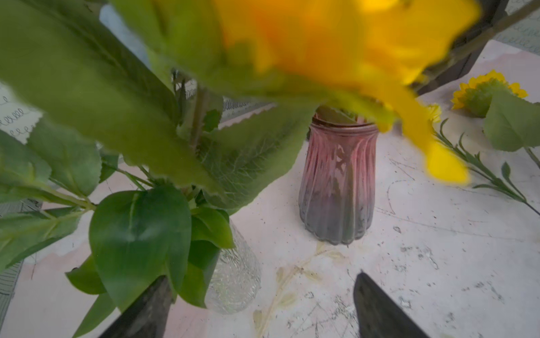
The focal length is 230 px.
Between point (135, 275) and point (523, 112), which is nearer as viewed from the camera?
point (135, 275)

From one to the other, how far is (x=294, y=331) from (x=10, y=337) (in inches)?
15.83

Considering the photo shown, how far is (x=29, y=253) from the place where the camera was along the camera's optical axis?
108mm

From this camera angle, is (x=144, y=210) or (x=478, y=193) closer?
(x=144, y=210)

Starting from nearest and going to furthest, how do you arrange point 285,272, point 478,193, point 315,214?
1. point 315,214
2. point 285,272
3. point 478,193

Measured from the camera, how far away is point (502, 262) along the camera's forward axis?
0.967ft

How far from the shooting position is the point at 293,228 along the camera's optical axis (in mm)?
356

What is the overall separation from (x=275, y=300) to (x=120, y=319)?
264mm

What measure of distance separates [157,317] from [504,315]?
1.190 feet

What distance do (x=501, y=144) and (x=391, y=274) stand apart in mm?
265

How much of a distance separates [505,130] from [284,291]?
396 mm

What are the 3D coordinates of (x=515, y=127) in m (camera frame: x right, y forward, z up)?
(0.361, 0.345, 0.058)

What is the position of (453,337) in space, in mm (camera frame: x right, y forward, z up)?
(197, 260, -170)

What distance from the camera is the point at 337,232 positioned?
297 millimetres

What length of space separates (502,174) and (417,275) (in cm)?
21.4

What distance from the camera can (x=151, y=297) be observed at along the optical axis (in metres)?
0.081

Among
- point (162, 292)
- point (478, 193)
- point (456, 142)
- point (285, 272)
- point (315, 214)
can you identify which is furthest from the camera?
point (456, 142)

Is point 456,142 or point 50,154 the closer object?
point 50,154

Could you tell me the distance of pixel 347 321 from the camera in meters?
0.280

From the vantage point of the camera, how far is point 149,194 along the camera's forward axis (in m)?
0.129

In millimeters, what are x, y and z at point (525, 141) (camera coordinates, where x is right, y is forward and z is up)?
(372, 342, 39)

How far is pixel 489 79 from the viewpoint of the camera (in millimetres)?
406

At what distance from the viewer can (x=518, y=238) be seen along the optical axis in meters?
0.308
